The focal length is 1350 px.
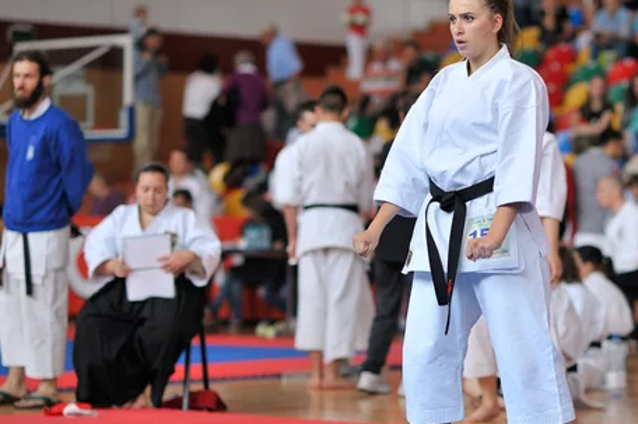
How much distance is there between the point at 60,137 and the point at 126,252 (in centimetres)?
72

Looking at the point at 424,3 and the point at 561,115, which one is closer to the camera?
the point at 561,115

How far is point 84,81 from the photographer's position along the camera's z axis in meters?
15.4

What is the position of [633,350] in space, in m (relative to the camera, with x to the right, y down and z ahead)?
(2.60, 1.14, 11.08)

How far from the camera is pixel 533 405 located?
394 cm

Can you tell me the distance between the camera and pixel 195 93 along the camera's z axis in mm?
17328

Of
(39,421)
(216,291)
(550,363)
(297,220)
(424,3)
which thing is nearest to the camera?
(550,363)

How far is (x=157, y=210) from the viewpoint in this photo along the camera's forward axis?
273 inches

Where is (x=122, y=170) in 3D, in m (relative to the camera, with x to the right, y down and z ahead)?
(-2.55, -0.54, 17.62)

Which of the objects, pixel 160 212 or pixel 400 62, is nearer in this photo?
pixel 160 212

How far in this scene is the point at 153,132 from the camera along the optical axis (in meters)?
17.4

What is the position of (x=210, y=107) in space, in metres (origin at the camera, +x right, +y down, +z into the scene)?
(-1.38, -1.34, 17.30)

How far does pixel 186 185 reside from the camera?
43.8 feet

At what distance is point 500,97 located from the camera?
13.1 feet

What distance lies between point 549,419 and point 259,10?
16.3 meters

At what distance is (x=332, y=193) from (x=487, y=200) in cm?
419

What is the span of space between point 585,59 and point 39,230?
34.9 feet

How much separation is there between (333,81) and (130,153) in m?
3.51

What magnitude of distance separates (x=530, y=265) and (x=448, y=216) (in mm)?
293

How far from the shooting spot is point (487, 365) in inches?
251

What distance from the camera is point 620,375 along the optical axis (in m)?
7.96

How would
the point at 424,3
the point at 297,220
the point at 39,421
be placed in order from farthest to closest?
the point at 424,3 → the point at 297,220 → the point at 39,421

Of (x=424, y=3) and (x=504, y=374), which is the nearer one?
(x=504, y=374)
